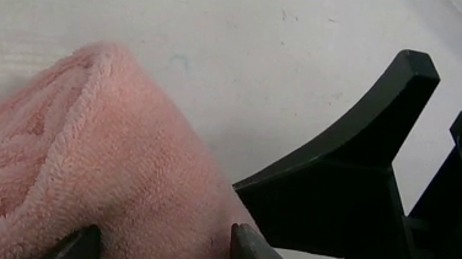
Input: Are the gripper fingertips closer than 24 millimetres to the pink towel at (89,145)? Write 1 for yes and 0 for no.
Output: 0
